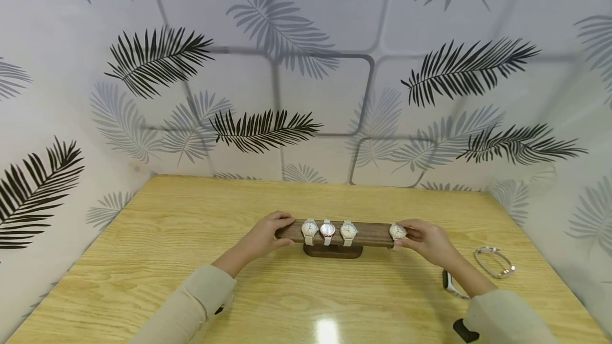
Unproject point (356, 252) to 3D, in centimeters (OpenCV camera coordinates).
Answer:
(11.0, 19.0, 52.8)

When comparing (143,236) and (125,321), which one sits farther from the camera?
(143,236)

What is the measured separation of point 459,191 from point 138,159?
2.989 ft

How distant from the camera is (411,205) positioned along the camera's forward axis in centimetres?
65.8

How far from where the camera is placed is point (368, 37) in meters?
0.443

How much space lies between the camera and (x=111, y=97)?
0.530 m

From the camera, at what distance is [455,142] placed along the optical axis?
1.864ft

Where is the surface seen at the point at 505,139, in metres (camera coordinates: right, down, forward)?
(0.455, -0.083, 0.560)

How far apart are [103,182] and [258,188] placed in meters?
0.356

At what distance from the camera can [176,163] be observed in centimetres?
69.9

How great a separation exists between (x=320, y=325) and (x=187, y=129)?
21.72 inches

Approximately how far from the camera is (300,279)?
493mm

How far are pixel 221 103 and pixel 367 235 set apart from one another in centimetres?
44.9

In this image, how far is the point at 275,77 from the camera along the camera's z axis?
505 mm

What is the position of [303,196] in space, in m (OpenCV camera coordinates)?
(-0.004, 0.073, 0.677)

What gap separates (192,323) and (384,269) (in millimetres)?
368

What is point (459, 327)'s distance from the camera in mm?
371

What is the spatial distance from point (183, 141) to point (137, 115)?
116 mm

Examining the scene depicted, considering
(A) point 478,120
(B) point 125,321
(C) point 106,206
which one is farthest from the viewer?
(C) point 106,206

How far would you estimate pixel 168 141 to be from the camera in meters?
0.644

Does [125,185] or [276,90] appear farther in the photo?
[125,185]

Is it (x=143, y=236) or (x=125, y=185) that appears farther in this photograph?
(x=125, y=185)

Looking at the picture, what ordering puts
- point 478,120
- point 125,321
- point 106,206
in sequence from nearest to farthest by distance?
point 125,321 < point 478,120 < point 106,206
